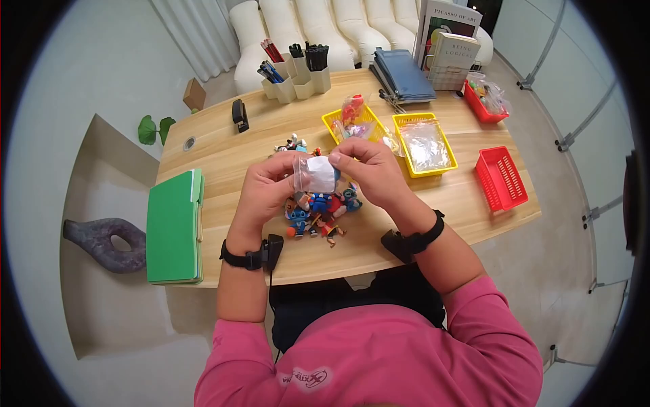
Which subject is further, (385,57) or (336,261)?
(385,57)

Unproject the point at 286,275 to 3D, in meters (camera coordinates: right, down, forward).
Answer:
(-0.074, 0.148, 0.408)

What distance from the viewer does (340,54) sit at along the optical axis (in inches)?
44.81

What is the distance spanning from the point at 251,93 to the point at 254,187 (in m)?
0.46

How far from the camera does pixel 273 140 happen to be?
1.691 feet

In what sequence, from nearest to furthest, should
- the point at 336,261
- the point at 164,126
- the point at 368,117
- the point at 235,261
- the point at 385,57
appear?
the point at 235,261 → the point at 336,261 → the point at 368,117 → the point at 385,57 → the point at 164,126

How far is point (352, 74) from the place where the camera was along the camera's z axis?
573 mm

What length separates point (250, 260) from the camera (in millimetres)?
336

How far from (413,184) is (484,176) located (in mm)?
194

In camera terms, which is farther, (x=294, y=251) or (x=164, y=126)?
(x=164, y=126)

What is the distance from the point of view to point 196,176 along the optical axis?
19.22 inches

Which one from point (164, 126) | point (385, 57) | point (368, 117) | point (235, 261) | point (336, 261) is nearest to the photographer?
point (235, 261)

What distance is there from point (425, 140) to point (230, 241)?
438 mm

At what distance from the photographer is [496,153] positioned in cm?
39.1

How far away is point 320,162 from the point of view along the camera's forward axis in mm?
302

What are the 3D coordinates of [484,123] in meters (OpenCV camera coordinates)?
(0.503, -0.246, 0.465)

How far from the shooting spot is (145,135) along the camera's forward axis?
90.1cm

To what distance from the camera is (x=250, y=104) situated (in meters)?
0.58

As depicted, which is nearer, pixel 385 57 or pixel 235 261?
pixel 235 261

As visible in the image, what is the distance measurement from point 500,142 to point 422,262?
477 mm

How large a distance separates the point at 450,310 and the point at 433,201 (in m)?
0.24

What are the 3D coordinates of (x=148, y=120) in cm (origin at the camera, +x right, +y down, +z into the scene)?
(-109.8, -51.9, 88.3)

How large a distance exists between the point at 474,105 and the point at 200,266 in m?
0.89
